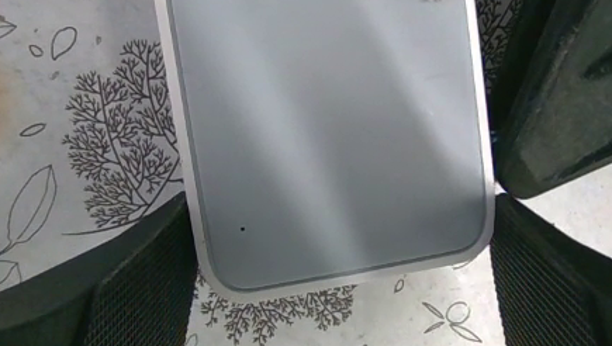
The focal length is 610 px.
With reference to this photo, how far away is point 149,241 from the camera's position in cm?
11.3

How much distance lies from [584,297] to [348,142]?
62 millimetres

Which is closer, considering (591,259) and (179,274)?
(591,259)

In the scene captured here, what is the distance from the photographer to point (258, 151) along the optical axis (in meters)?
0.13

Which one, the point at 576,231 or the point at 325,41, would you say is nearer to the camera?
the point at 325,41

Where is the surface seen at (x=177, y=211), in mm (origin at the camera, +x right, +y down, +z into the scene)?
(-27, 8, 134)

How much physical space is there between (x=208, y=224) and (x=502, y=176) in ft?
0.23

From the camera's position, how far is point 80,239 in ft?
0.51

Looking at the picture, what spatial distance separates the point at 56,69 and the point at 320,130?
0.07m

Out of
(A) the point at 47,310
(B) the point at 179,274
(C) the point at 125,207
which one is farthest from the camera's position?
(C) the point at 125,207

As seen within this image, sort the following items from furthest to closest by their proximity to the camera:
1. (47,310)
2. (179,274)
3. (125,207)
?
(125,207) > (179,274) > (47,310)

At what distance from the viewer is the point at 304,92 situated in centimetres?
13.1

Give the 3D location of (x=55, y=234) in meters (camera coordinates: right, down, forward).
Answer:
(-0.061, 0.015, 0.154)

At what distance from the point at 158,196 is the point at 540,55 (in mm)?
97

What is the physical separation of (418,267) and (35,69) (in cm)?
10.2

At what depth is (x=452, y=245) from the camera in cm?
14.1

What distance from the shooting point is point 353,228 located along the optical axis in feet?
0.45

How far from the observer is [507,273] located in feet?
0.43

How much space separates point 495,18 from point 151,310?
112 millimetres

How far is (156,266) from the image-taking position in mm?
115

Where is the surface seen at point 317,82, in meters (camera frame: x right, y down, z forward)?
(0.003, -0.020, 0.131)

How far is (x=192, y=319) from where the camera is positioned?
0.532 ft
